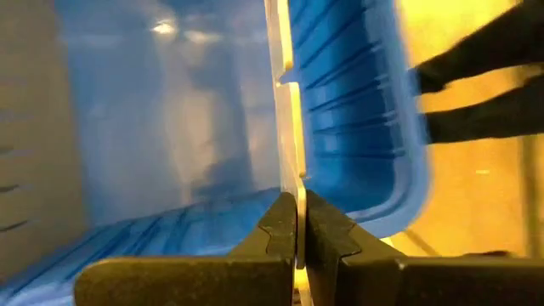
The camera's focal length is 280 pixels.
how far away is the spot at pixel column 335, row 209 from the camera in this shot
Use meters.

I'd estimate 0.085 meters.

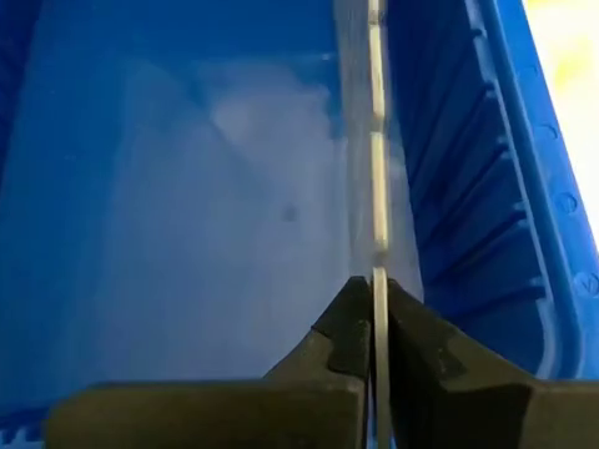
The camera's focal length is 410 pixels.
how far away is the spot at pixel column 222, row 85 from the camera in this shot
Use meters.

I'd estimate 0.371 meters.

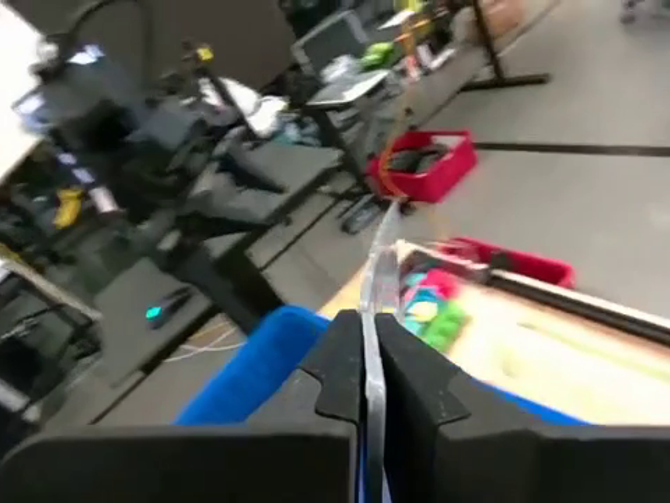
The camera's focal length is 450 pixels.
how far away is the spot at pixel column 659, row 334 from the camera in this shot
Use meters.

I'd estimate 0.618 meters.

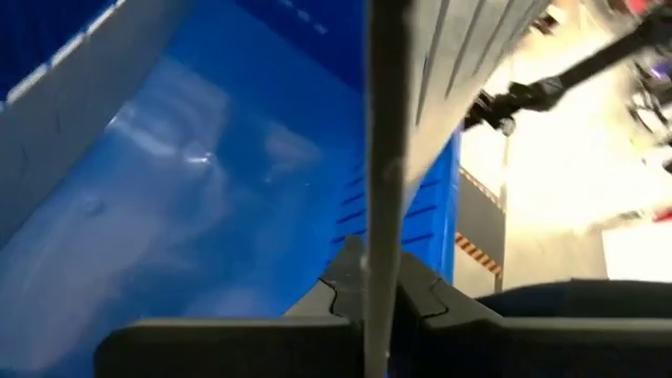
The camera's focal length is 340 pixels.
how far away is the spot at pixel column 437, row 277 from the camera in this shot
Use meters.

I'd estimate 0.073 meters.

